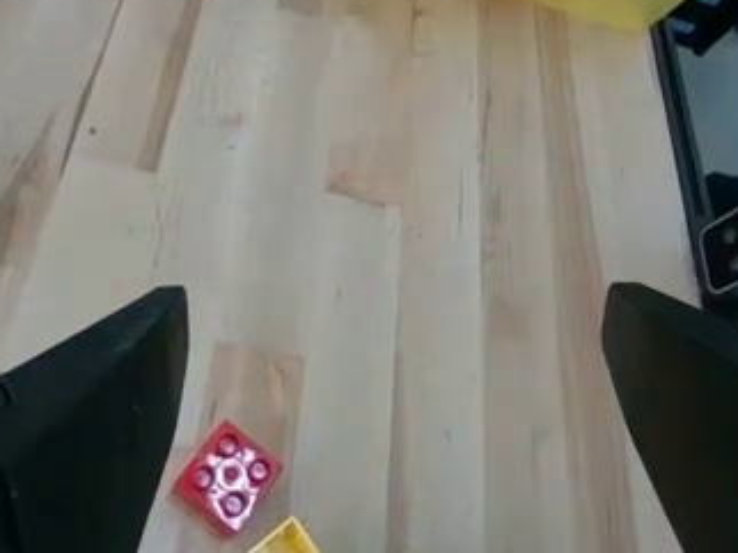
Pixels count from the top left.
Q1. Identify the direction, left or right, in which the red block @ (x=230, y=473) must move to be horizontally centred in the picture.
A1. right

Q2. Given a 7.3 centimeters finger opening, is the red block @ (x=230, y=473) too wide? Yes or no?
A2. no

